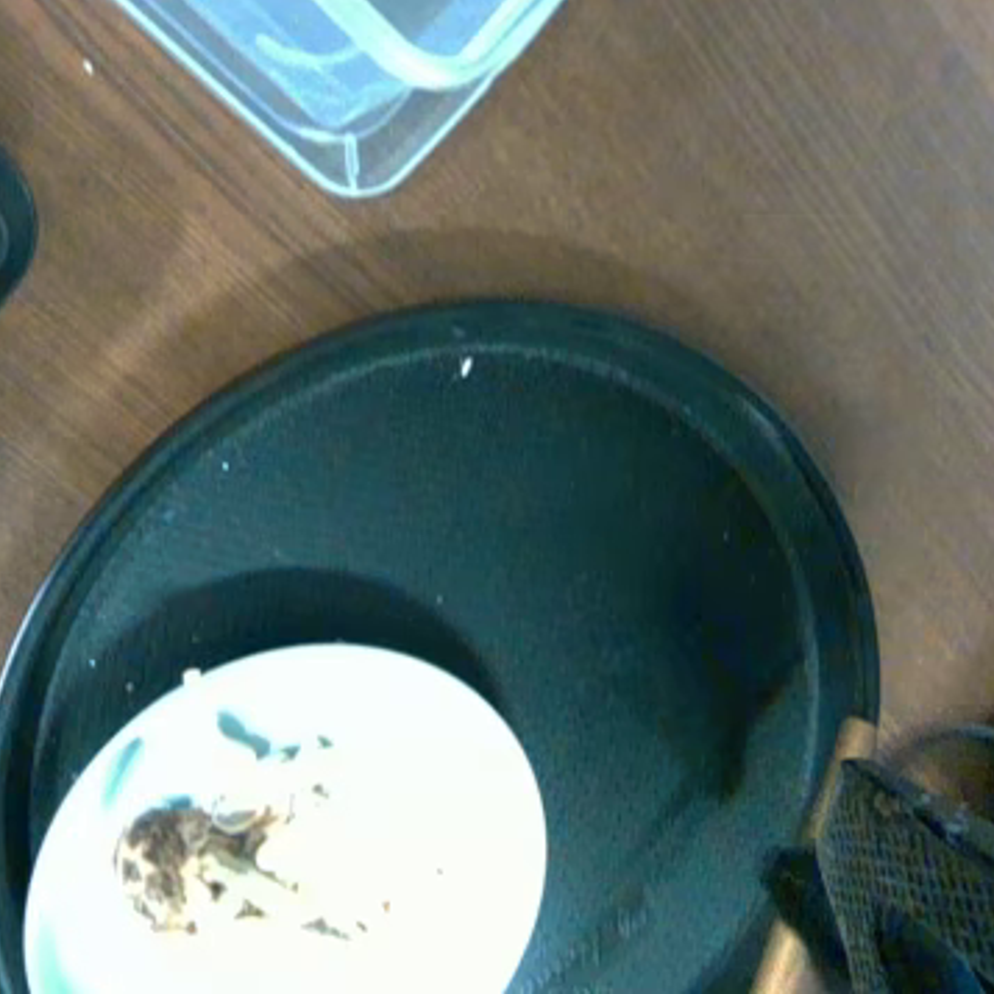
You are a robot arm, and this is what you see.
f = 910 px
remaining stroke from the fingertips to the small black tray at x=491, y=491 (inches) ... 9.3
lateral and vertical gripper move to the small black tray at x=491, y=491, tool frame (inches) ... 1.4 to the right, 3.0 down
